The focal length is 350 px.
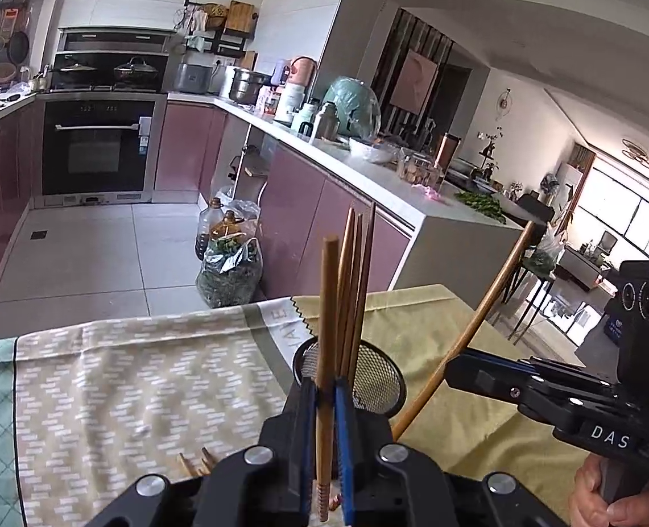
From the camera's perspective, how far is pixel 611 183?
501.8cm

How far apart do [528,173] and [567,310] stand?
9.421ft

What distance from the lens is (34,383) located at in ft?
0.752

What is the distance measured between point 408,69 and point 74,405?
3.944 m

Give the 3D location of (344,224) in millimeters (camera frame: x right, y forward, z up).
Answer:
(59, 1037, 115)

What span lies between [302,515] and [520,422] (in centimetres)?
43.8

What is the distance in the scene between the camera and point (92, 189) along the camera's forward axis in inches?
77.13

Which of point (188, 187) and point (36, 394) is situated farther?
point (188, 187)

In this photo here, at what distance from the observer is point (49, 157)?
1653 millimetres

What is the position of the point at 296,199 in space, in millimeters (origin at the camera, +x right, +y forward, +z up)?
(-102, 1282, 236)

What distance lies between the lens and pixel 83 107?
1634mm

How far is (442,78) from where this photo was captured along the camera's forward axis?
149.87 inches

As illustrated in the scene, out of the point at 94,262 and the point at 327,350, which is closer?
the point at 327,350

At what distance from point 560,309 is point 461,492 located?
473.4 centimetres

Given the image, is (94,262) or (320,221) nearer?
(320,221)

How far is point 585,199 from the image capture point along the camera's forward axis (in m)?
5.545

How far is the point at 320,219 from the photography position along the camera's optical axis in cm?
114.5
